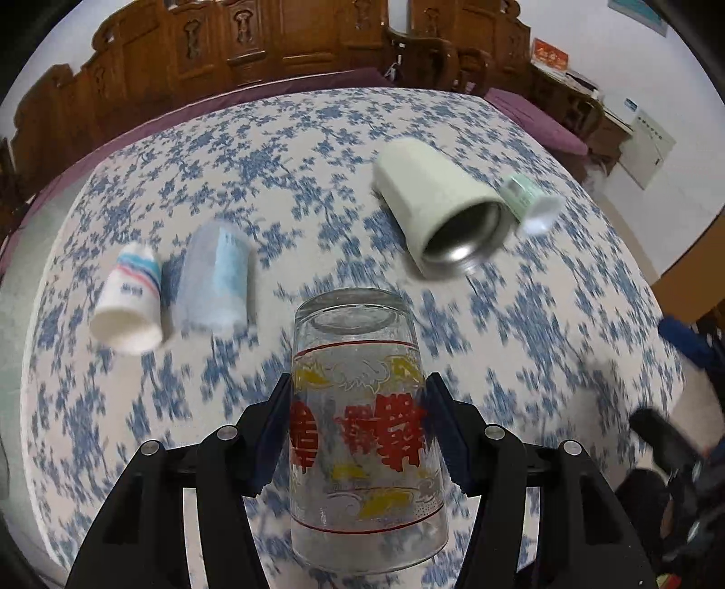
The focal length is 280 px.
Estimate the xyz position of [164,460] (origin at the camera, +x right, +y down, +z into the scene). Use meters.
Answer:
(-0.059, 0.045, 0.058)

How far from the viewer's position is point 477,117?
0.451 m

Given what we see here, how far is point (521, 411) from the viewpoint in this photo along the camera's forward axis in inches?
7.52

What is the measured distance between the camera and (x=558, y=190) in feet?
1.143

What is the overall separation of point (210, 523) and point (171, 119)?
1.201 meters

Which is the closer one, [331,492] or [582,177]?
[331,492]

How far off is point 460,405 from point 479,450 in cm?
2.2

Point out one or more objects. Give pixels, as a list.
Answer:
- clear glass cup (363, 431)
- clear plastic cup (215, 281)

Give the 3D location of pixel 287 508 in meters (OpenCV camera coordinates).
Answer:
(-0.052, 0.139, 0.152)

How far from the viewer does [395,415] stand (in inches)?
3.38

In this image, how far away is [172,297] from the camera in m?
0.221

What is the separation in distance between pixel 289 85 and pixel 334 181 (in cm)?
84.6

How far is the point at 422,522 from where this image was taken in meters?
0.071

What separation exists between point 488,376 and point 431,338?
5.7 cm

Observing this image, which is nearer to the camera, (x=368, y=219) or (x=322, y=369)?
(x=322, y=369)

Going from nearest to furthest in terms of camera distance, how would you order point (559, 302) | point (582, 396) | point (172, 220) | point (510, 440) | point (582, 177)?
point (510, 440)
point (582, 396)
point (559, 302)
point (172, 220)
point (582, 177)

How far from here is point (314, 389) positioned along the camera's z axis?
0.302 feet

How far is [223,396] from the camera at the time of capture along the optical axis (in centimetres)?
18.6
